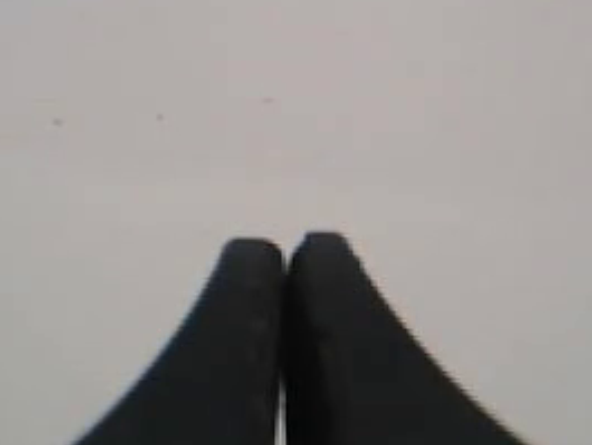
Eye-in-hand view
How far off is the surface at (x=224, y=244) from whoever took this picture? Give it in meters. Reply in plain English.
The estimated depth of the surface at (x=224, y=244) from the camera is 0.408m.

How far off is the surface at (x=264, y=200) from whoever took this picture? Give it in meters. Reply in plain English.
The estimated depth of the surface at (x=264, y=200) from the camera is 0.429m.

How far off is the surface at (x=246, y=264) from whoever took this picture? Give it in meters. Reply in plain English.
The estimated depth of the surface at (x=246, y=264) from the camera is 0.110m.

